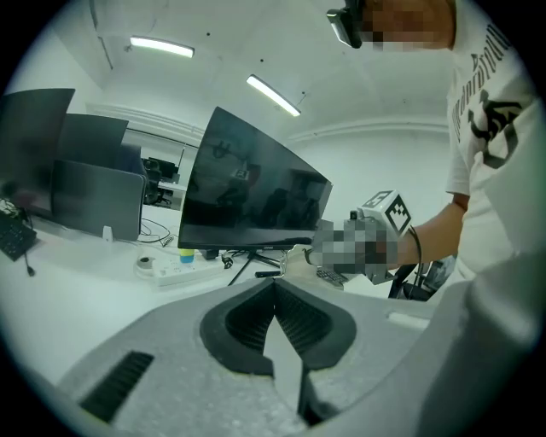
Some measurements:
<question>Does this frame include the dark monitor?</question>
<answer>Yes.</answer>
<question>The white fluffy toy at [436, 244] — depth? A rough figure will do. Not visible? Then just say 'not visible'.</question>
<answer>not visible</answer>
